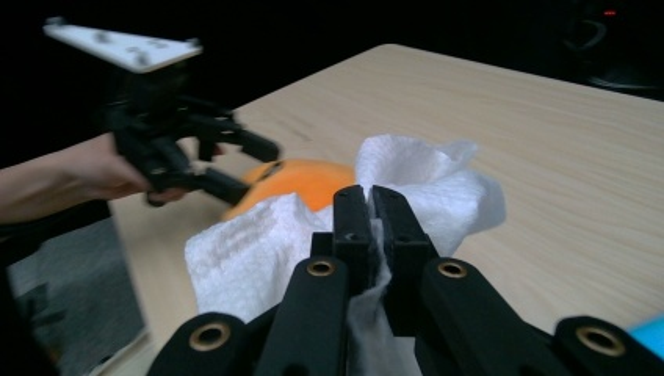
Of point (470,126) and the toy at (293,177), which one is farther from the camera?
Point (470,126), by depth.

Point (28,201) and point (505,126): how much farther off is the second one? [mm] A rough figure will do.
Approximately 123 millimetres.

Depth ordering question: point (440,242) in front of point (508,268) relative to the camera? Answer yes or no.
Yes

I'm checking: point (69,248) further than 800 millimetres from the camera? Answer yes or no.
Yes

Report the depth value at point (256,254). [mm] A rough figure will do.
97 millimetres or so.

